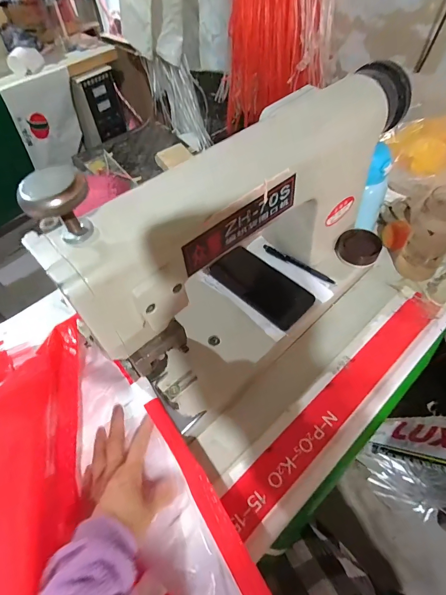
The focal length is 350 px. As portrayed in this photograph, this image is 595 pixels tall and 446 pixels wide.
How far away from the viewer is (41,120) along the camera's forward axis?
4.327ft

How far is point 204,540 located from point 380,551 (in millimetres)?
817

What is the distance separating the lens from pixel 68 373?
0.437 metres

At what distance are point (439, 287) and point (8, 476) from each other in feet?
2.146

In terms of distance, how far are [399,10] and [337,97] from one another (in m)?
0.518

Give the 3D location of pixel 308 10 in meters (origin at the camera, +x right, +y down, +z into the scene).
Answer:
(0.194, -0.653, 0.790)

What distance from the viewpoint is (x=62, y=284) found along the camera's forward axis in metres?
0.278

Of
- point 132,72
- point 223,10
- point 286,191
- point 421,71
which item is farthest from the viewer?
point 132,72

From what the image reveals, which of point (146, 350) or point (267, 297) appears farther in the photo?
point (267, 297)

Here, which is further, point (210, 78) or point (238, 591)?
point (210, 78)

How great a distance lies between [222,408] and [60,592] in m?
0.251

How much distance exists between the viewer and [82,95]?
1.351 m

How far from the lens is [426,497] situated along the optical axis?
0.952 metres

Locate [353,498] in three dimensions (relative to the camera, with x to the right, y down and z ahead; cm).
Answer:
(36.3, 55.8, 96.4)

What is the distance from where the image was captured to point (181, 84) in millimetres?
1292

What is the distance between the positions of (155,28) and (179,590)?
1486mm

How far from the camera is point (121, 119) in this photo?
57.39 inches

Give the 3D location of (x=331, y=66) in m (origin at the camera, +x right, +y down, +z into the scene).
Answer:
(0.285, -0.606, 0.910)

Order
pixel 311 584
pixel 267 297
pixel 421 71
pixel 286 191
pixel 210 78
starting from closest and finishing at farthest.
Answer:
1. pixel 286 191
2. pixel 311 584
3. pixel 267 297
4. pixel 421 71
5. pixel 210 78

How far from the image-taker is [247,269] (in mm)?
630

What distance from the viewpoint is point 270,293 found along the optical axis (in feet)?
2.059

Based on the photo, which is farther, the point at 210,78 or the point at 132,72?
the point at 132,72

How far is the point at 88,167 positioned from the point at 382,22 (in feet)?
3.574
